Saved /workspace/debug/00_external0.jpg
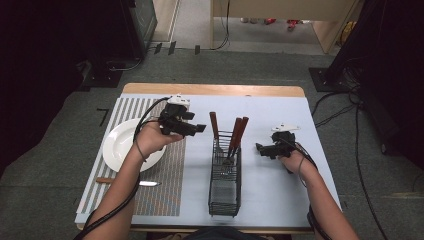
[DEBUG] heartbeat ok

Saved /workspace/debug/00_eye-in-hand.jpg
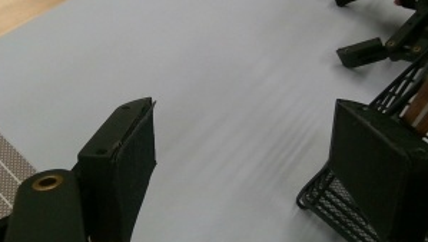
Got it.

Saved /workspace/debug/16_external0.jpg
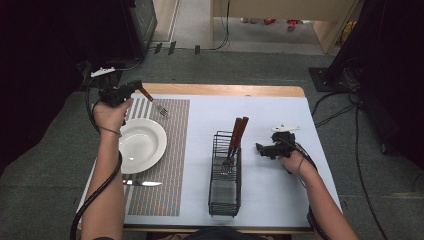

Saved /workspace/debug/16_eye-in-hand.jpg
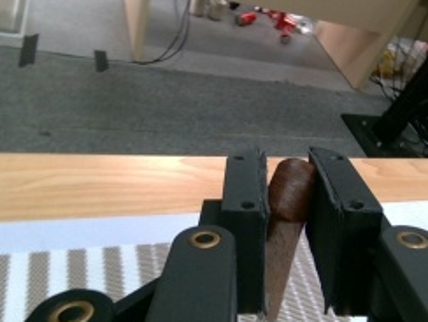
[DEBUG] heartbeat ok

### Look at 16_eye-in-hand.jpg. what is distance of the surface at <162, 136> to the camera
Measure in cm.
137.8

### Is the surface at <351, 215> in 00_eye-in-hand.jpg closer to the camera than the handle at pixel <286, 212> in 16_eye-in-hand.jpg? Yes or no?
no

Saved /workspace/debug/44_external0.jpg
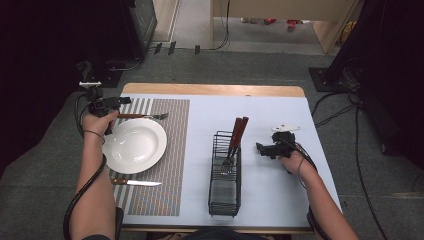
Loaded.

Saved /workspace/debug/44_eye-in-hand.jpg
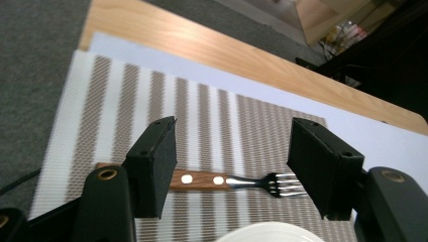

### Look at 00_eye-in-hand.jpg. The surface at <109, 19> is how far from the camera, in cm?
29.5

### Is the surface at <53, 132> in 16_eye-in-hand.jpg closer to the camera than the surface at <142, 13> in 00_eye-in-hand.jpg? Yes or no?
no

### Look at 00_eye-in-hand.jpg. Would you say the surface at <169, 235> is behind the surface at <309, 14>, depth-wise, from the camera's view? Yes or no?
no

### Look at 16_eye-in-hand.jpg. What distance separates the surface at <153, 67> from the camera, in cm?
165.7

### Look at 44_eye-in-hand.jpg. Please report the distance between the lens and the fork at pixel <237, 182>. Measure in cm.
19.3

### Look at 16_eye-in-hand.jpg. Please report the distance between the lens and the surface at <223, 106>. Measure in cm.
159.1

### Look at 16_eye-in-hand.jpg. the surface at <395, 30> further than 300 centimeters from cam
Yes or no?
no

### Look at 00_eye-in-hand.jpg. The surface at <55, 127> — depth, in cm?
23.8

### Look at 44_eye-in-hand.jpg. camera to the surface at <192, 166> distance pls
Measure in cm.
18.0

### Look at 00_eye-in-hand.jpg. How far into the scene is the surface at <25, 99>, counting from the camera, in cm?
24.5

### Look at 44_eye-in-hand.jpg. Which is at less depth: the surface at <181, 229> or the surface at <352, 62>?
surface at <181, 229>

